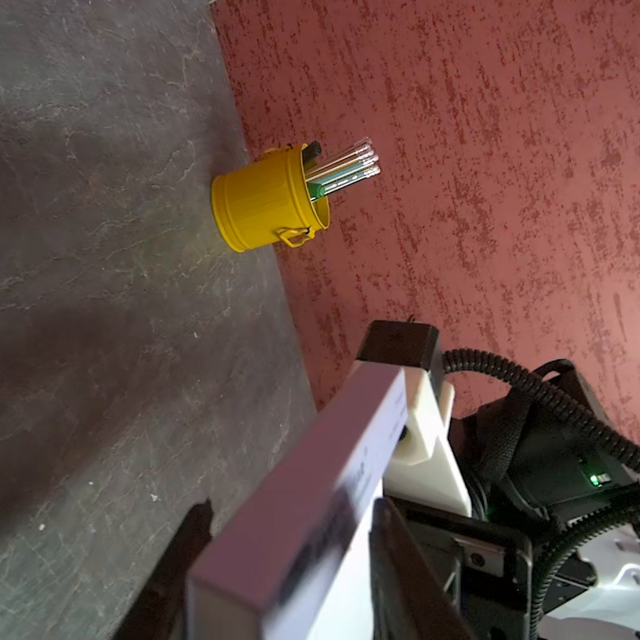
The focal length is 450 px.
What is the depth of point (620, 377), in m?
0.634
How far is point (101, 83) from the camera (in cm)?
38.7
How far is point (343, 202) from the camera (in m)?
0.717
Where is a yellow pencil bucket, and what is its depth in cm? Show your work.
Location: (263, 206)
Endpoints: (218, 227), (307, 190)
Span in pixels = sqrt((307 - 218)^2 + (227 - 190)^2) = 96 px
Physical span: about 11.4 cm
Distance = focal length * physical span / span in pixels = 450 * 11.4 / 96 = 53.4 cm
